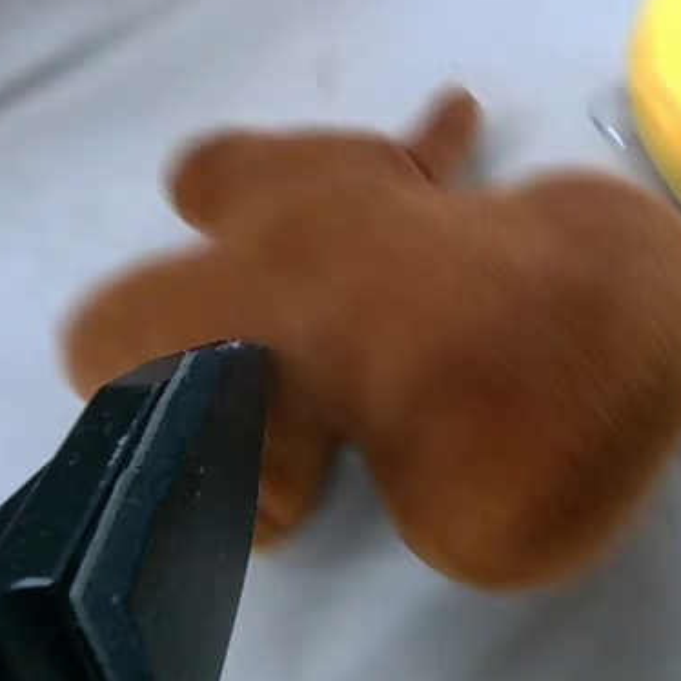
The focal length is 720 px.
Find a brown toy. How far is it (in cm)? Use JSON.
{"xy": [503, 345], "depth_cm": 9.0}
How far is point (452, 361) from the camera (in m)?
0.091
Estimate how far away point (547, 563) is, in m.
0.087
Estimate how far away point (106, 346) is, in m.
0.114
